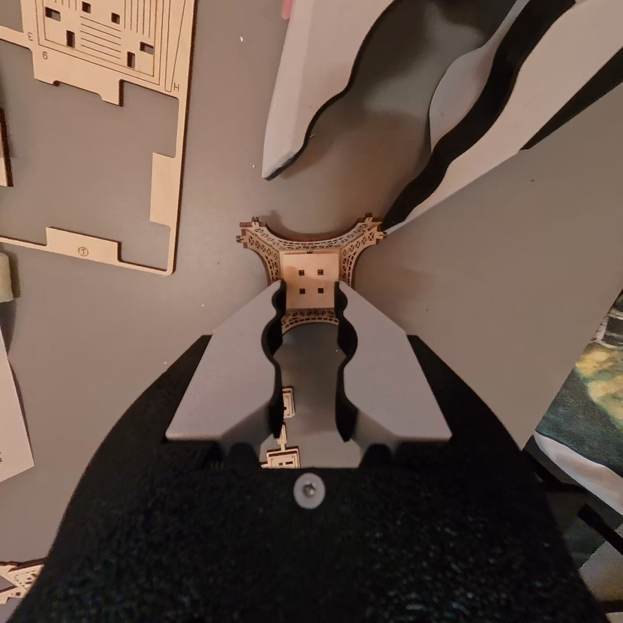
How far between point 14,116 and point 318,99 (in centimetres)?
14.4

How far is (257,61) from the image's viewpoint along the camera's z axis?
0.123 meters

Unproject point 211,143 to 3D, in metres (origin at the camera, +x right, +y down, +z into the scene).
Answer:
(-0.051, -0.085, 0.132)

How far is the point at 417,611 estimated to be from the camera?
0.123 feet

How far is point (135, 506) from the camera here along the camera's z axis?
51mm

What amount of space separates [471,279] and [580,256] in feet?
0.254

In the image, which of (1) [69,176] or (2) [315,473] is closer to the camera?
(2) [315,473]

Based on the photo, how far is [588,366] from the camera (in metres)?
0.213

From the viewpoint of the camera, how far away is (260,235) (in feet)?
0.437

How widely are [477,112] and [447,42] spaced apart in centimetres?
6.3

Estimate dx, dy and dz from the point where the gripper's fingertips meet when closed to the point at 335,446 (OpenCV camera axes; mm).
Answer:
(19, 126, 63)

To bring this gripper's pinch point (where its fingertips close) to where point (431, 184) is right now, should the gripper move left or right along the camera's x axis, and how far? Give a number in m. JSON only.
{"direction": "right", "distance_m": 0.054}

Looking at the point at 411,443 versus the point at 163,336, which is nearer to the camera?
the point at 411,443

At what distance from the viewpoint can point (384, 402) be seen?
2.81 inches

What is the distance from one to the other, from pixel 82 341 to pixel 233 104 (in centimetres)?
16.0

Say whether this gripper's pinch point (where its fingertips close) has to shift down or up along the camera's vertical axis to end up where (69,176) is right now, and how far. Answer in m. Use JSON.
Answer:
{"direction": "up", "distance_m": 0.053}

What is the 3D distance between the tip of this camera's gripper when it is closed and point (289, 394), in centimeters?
8.2

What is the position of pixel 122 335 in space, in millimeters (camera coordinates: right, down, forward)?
(-117, 15, 162)

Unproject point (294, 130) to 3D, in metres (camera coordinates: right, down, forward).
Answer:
(-0.006, -0.064, 0.093)

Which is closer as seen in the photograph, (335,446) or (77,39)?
(77,39)

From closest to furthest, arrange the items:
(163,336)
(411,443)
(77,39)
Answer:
1. (411,443)
2. (77,39)
3. (163,336)

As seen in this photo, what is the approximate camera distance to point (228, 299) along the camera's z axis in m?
0.162

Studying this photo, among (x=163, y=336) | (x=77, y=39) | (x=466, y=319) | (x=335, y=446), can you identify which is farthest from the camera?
(x=335, y=446)

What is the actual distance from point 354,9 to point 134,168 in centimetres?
11.9

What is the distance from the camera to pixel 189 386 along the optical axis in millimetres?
76

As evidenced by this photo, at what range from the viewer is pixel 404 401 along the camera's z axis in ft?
0.236

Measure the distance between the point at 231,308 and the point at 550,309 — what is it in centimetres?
22.6
